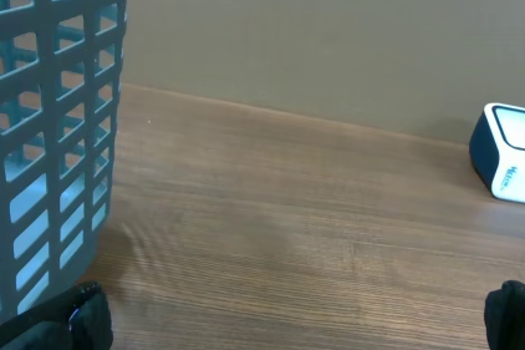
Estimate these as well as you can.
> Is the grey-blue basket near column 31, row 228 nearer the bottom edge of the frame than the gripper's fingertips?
No
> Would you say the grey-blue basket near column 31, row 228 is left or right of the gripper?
Left
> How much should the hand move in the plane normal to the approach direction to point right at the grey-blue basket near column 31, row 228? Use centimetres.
13.8 centimeters to the left; 4.8 centimeters down
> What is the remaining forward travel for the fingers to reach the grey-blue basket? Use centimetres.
Roughly 9.5 centimeters
